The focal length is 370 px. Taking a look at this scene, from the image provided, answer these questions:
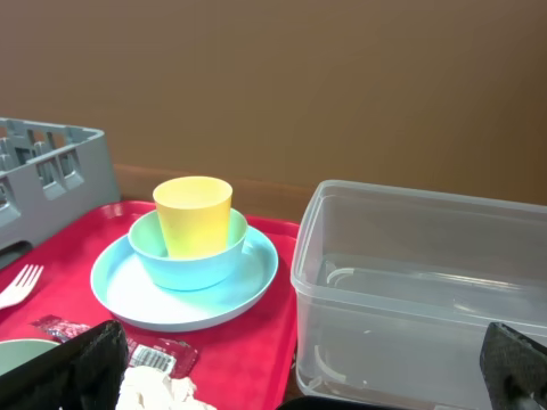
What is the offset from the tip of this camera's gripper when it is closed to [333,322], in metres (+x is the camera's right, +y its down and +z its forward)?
(0.033, 0.044, 0.151)

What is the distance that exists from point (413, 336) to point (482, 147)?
16.13 inches

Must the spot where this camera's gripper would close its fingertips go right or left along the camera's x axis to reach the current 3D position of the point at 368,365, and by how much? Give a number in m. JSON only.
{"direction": "right", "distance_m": 0.060}

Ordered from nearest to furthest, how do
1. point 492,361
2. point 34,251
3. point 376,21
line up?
point 492,361 < point 34,251 < point 376,21

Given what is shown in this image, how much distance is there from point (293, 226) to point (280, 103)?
21.2 centimetres

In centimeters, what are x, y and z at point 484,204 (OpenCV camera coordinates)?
(21.2, -0.1, 35.3)

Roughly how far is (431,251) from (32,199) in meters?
0.432

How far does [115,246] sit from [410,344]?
31.7cm

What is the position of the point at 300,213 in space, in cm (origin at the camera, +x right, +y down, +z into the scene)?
(4.0, 1.2, 53.6)

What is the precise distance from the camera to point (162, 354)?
29.9 cm

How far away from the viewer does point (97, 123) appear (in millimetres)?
668

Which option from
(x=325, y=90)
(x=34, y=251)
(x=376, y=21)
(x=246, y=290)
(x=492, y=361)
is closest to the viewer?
(x=492, y=361)

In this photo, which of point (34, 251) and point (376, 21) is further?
point (376, 21)

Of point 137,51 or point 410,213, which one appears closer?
point 410,213

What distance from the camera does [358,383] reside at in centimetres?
26.7

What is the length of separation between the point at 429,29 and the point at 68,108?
1.962 feet

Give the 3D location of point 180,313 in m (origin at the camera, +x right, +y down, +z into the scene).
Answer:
(-0.084, 0.099, 0.344)

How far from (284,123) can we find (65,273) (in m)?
0.361

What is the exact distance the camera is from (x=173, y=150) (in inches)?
25.83

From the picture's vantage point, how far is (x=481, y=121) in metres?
0.516

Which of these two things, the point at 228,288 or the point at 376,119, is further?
the point at 376,119

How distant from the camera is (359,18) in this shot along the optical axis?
0.498m

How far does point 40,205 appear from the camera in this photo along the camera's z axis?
425mm

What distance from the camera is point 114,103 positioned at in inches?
25.28

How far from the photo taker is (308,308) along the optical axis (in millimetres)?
244

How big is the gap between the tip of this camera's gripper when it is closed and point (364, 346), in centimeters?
17.7

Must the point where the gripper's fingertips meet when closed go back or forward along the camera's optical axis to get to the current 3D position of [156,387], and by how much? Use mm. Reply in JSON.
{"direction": "forward", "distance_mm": 146}
